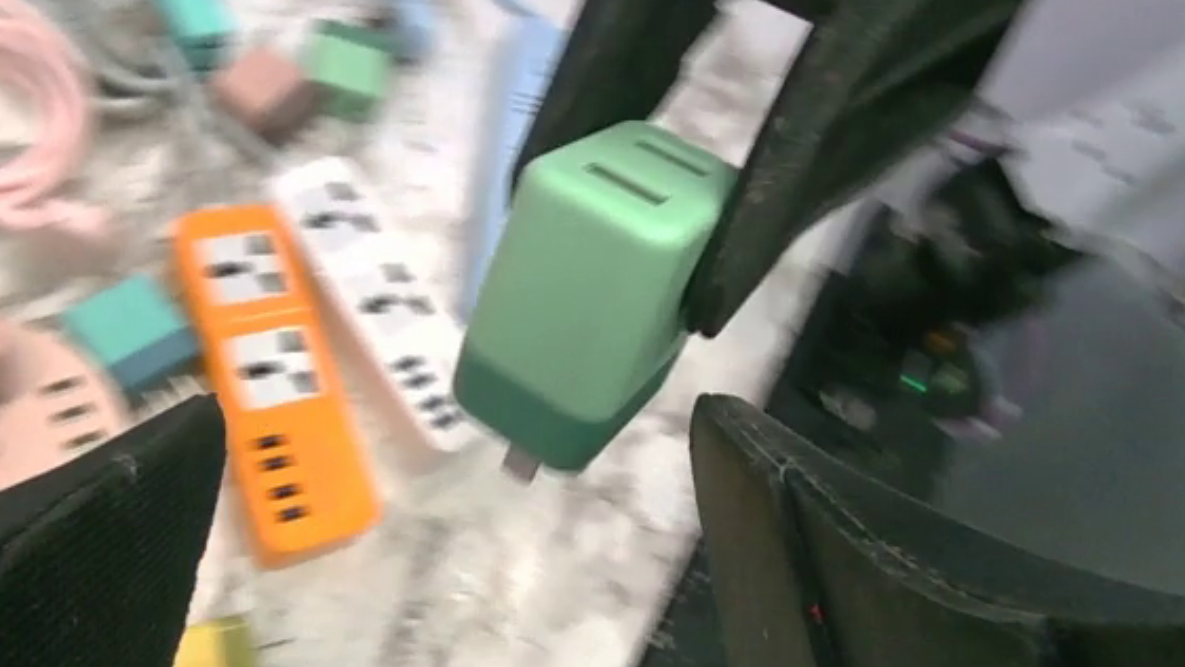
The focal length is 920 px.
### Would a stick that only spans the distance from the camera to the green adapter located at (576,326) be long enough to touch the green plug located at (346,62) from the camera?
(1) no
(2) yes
1

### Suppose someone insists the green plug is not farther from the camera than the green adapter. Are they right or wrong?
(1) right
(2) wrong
2

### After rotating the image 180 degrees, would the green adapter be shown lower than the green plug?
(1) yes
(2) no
2

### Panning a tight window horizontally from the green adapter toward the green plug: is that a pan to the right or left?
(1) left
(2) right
1

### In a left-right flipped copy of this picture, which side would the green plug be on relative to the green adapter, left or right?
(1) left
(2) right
2

